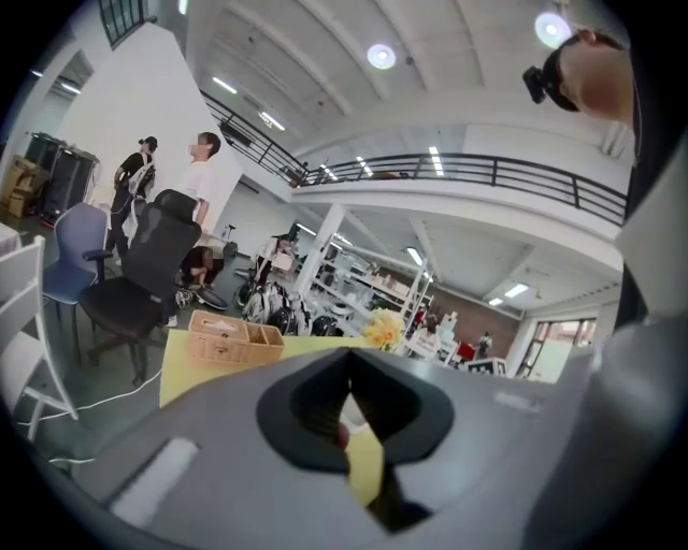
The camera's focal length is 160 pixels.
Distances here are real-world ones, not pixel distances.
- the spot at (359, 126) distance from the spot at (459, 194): 13.9 ft
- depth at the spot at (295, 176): 16.0 ft
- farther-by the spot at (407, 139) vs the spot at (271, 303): 8.1 ft
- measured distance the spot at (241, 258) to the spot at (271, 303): 14.5 ft
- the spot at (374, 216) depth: 13.2 ft
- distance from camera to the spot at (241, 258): 17.9 ft
